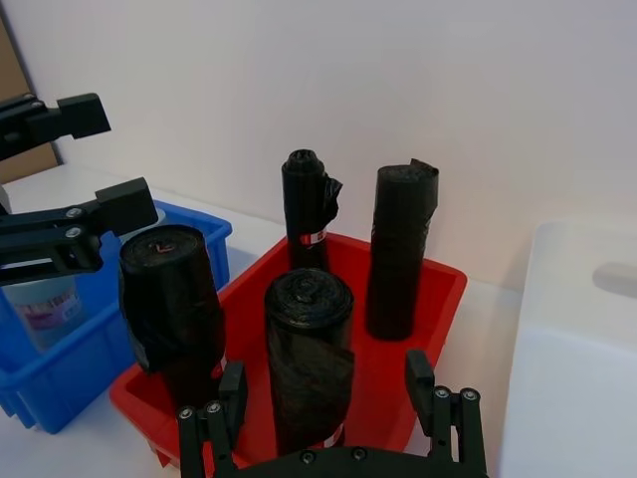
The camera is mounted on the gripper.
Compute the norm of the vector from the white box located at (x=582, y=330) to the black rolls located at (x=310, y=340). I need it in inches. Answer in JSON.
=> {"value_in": 12.9}
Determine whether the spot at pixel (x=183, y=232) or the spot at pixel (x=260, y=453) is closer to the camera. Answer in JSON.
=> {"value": "spot at pixel (x=183, y=232)"}
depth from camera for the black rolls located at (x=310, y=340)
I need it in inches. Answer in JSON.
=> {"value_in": 6.4}
